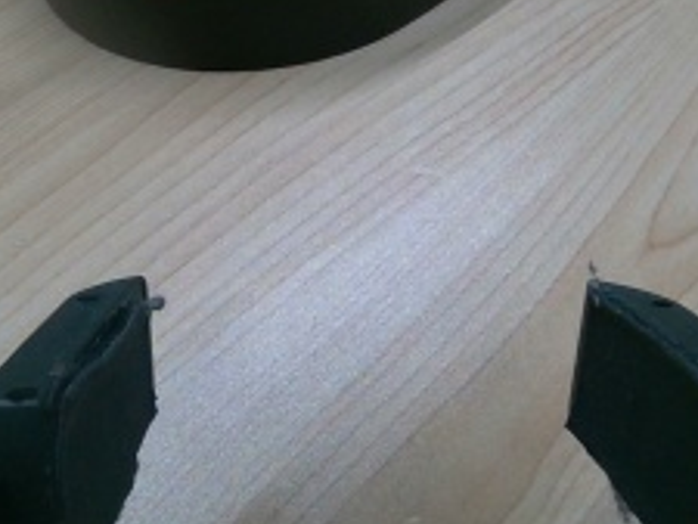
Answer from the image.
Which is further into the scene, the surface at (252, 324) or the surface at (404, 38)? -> The surface at (404, 38)
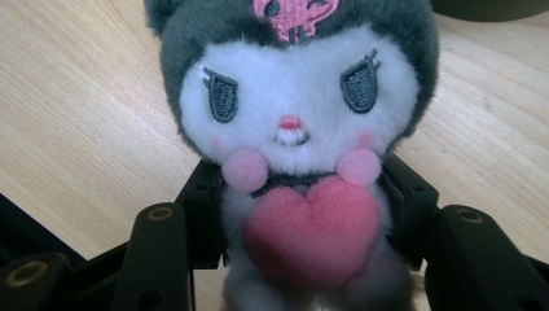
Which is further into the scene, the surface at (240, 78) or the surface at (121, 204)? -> The surface at (121, 204)
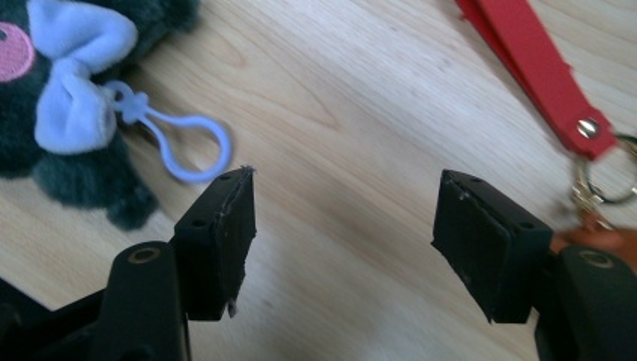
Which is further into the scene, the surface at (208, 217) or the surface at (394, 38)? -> The surface at (394, 38)
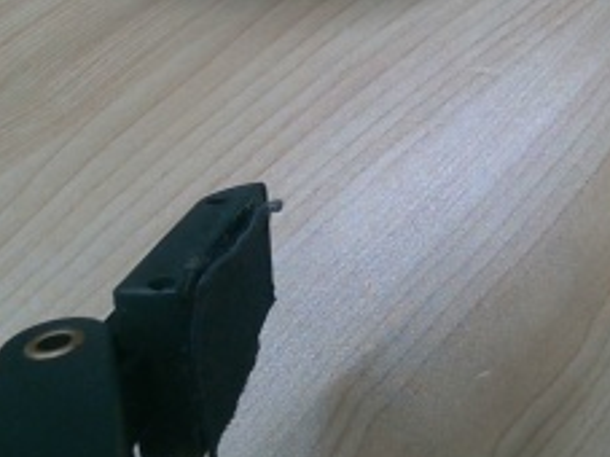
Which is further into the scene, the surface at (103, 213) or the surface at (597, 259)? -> The surface at (103, 213)
